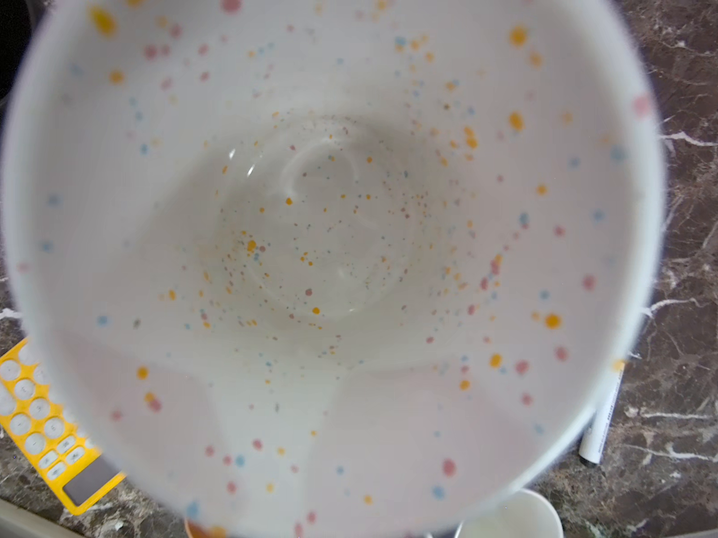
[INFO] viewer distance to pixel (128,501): 10.2 inches
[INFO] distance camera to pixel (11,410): 8.7 inches
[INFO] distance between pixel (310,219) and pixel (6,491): 14.8 inches
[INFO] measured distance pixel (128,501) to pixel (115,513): 0.6 inches
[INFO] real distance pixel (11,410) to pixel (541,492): 20.2 inches
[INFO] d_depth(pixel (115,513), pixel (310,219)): 5.1 inches
